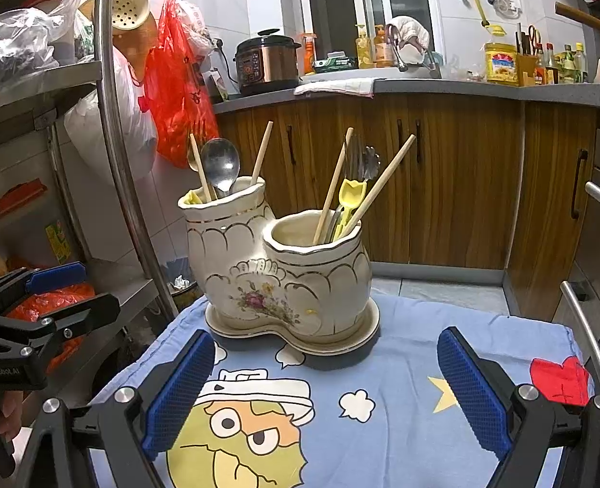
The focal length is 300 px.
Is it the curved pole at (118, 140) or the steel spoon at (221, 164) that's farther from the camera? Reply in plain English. Comparing the steel spoon at (221, 164) and the curved pole at (118, 140), the more distant object is the curved pole.
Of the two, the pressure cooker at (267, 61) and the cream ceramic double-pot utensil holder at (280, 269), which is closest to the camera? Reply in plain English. Comparing the pressure cooker at (267, 61) with the cream ceramic double-pot utensil holder at (280, 269), the nearer to the camera is the cream ceramic double-pot utensil holder.
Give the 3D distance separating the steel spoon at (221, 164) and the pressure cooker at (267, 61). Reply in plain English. The direct distance between the steel spoon at (221, 164) and the pressure cooker at (267, 61) works out to 1.027 m.
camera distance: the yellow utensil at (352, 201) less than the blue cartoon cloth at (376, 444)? No
